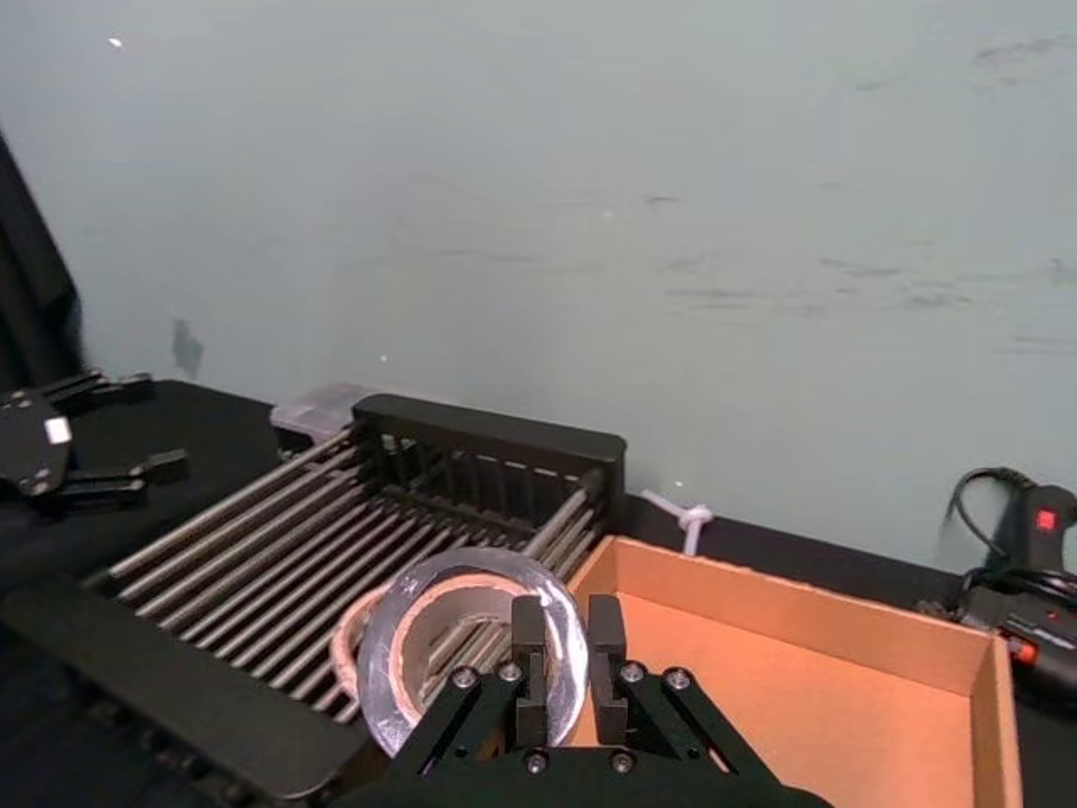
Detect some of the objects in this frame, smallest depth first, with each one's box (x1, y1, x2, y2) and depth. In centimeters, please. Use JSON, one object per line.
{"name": "orange cardboard box", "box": [570, 537, 1021, 808], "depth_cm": 31.9}
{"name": "beige tape roll", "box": [330, 584, 389, 700], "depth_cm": 35.3}
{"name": "black metal dish rack", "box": [3, 396, 626, 805], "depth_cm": 37.8}
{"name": "white plastic hook", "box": [641, 490, 714, 556], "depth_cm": 44.1}

